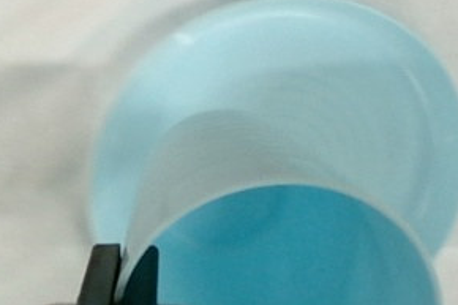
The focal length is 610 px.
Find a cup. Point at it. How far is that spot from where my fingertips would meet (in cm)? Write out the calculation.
Where the fingertips would meet: at (122, 304), depth ≈ 16.4 cm
Cup: at (330, 204), depth ≈ 25.4 cm
Ahead = object depth − fingertip depth = 25.4 − 16.4 = 9.0 cm
Right of the fingertips ≈ 8.1 cm
Down from the fingertips ≈ -0.8 cm
Distance = √(ahead² + right² + down²) = √(9.0² + 8.1² + (-0.8)²) = 12.1 cm
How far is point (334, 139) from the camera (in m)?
0.30
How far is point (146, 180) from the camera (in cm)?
27.1
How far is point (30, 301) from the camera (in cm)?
31.6
